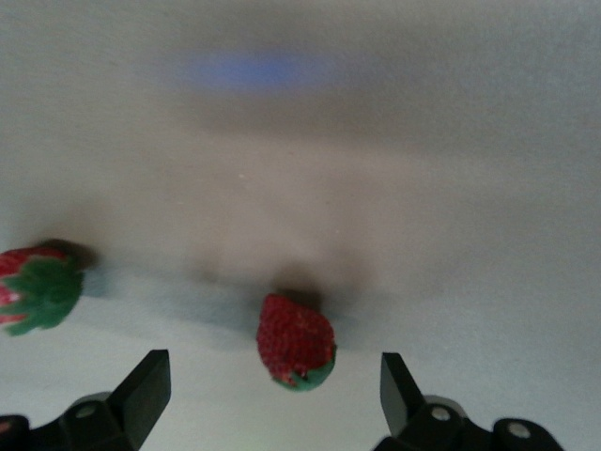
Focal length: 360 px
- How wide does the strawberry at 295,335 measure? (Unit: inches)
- Roughly 1.3 in
